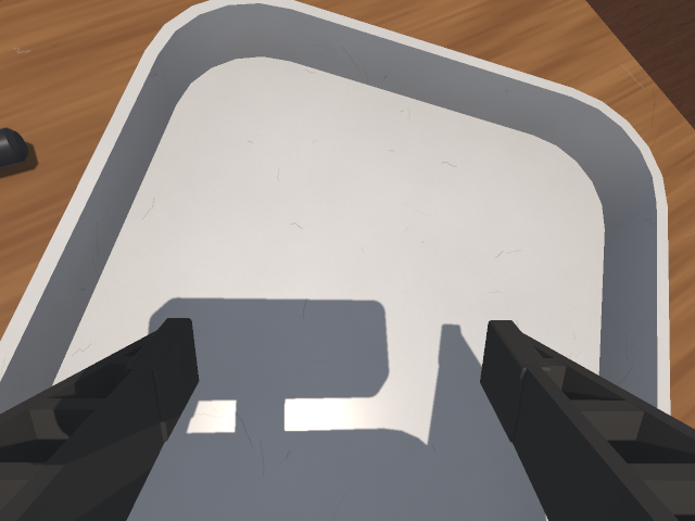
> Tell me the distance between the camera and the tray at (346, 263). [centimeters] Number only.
14.8
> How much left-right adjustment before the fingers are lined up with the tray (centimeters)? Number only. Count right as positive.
+0.2
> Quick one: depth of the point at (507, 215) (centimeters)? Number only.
16.4
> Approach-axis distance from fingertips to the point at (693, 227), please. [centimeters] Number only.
7.2
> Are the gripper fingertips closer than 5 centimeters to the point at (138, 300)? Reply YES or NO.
NO
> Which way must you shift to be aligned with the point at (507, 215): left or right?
right
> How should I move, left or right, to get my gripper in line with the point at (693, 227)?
right
